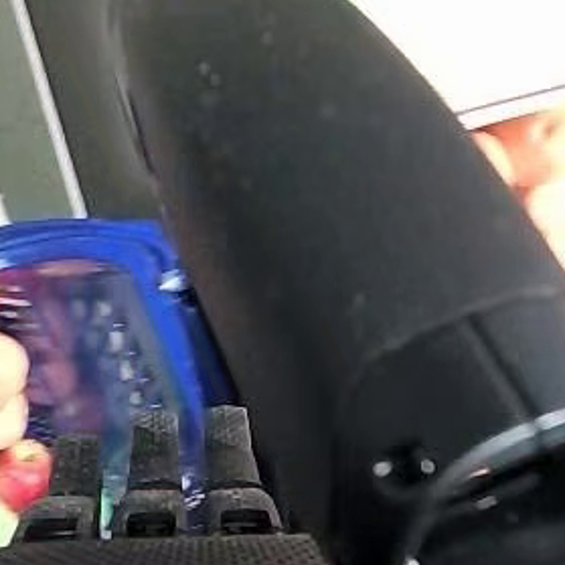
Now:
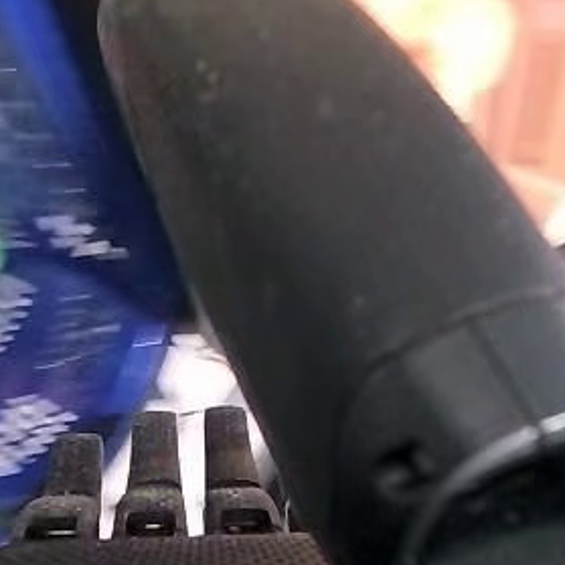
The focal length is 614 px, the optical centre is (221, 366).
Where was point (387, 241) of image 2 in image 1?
on the gripper
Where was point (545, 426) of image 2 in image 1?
on the gripper
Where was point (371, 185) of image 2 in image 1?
on the gripper
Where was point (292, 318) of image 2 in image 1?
on the gripper
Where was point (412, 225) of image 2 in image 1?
on the gripper
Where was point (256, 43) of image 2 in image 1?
on the gripper
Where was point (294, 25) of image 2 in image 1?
on the gripper
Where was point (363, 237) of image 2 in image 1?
on the gripper
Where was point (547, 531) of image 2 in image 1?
on the gripper
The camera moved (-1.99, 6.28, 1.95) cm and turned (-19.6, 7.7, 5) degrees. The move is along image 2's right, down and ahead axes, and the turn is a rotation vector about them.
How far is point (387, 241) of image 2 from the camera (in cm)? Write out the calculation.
Same point in image 1: it moves with the camera, so can't triangulate
Estimated depth ≈ 6.1 cm
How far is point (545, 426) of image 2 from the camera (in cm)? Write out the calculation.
Same point in image 1: it moves with the camera, so can't triangulate
Estimated depth ≈ 5.3 cm
